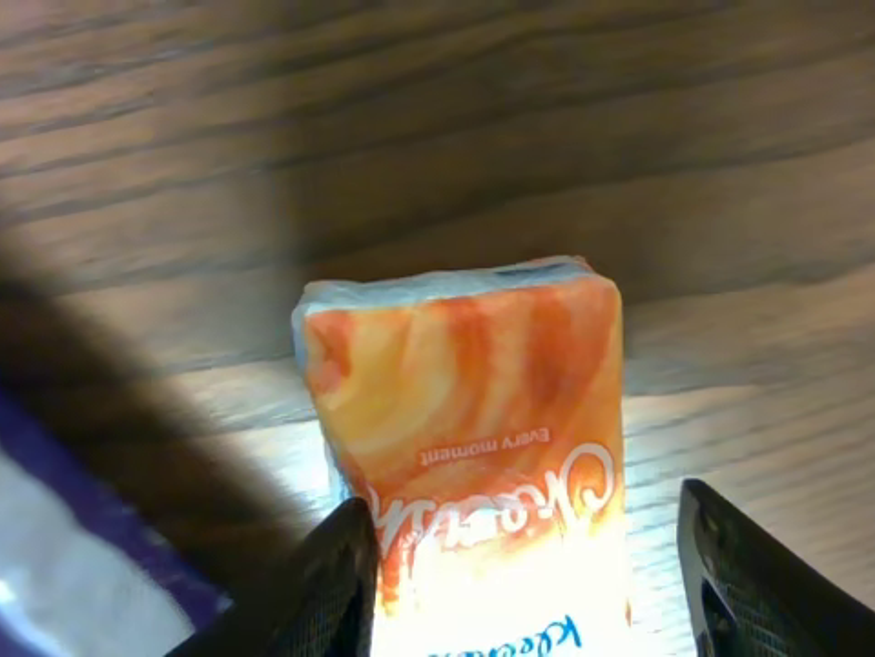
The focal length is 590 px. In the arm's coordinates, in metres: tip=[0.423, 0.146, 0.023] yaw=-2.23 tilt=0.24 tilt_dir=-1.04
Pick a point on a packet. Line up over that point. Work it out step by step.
Packet: at (471, 402)
Where the gripper would land: (509, 543)
Gap right in the picture ≈ -0.006 m
Gap up in the picture ≈ 0.024 m
Picture right, in the arm's axes = (cos(yaw), sin(yaw)) = (cos(-2.23), sin(-2.23)) = (-0.612, -0.790)
Picture up, in the arm's axes = (-sin(yaw), cos(yaw)) = (0.790, -0.612)
Move = gap right × picture right + gap up × picture up = -0.006 × (-0.612, -0.790) + 0.024 × (0.790, -0.612) = (0.023, -0.010) m
New position = tip + move = (0.423, 0.146) + (0.023, -0.010) = (0.446, 0.136) m
Distance to move = √(0.023² + (-0.010)²) = 0.025 m
Lined up before the move (within 0.02 m)? 0.025 ≥ 0.02, so no
